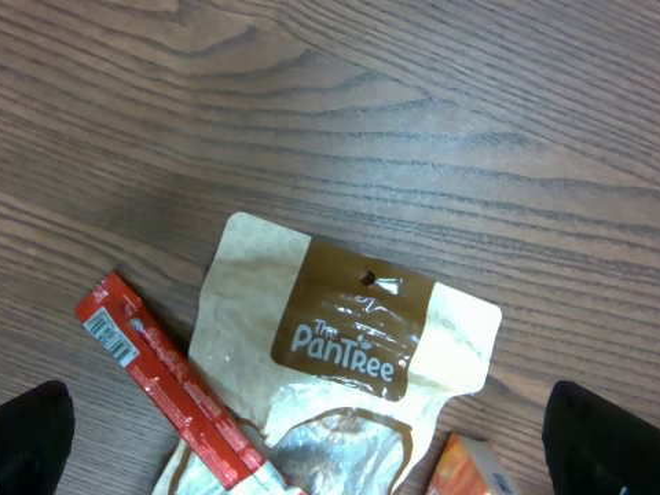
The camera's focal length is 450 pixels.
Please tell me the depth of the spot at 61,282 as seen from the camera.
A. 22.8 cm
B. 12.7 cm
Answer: A
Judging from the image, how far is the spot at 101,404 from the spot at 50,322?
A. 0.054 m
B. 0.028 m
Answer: A
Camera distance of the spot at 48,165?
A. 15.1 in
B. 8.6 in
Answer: B
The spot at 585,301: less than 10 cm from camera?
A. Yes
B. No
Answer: B
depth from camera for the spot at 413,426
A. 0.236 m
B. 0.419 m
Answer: A
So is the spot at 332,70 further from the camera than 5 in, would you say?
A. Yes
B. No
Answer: A
